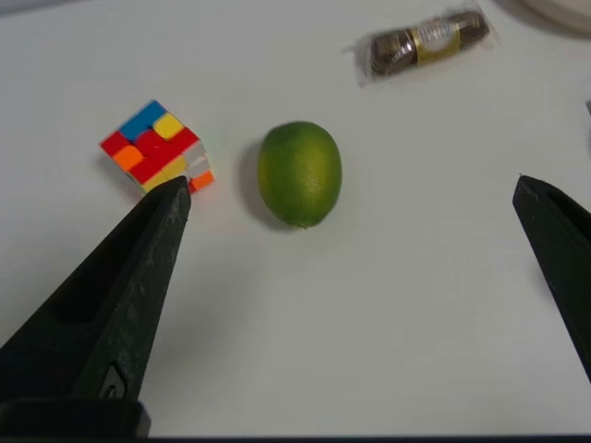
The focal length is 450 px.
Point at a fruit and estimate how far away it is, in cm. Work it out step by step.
Position in the image: (298, 158)
Opposite edges: (299, 122), (299, 227)
Span in pixels = 227 - 122 = 105 px
Real span: about 7.8 cm
Depth = focal length * real span / span in pixels = 450 * 7.8 / 105 = 33.4 cm
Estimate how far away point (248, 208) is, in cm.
37.5
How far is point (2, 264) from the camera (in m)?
0.365
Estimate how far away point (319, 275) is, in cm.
35.0
